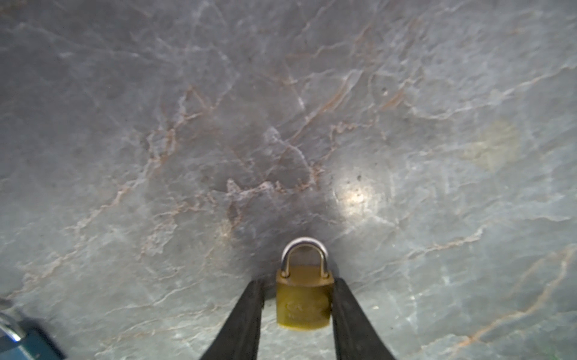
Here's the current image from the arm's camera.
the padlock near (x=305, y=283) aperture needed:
1.0 in.
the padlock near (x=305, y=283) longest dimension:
1.6 in.
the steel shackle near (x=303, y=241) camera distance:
3.5 in.
